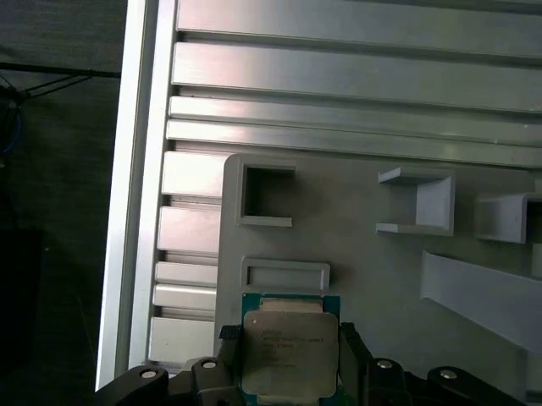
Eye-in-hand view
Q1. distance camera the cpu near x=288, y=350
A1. Approx. 0.149 metres

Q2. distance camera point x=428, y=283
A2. Approx. 0.227 metres

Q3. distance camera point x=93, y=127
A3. Approx. 1.102 metres

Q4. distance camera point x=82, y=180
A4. Approx. 1.097 metres

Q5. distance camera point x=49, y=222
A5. Approx. 1.092 metres

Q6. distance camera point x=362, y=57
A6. Approx. 0.241 metres

